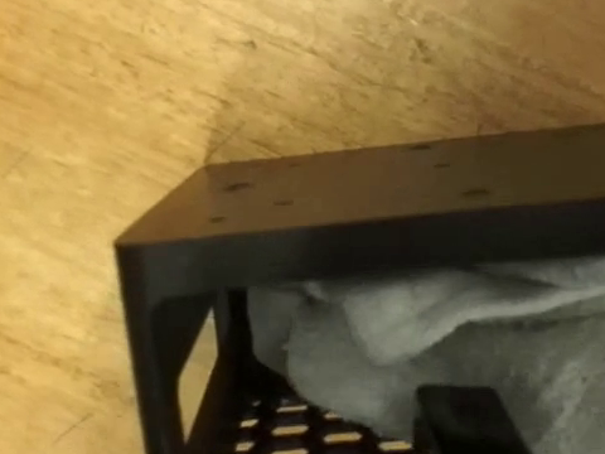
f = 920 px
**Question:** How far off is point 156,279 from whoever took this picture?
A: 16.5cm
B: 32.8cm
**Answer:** A: 16.5cm

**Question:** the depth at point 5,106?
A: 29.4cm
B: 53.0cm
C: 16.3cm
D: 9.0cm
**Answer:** A: 29.4cm

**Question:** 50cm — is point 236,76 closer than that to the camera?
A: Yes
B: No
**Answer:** A: Yes

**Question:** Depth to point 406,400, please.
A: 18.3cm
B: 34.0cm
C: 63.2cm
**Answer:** A: 18.3cm

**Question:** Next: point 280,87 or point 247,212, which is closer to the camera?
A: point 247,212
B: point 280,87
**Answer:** A: point 247,212

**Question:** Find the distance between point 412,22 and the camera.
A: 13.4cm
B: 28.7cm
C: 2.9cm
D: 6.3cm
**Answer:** B: 28.7cm

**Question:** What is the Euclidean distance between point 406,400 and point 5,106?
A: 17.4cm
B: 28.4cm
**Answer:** A: 17.4cm

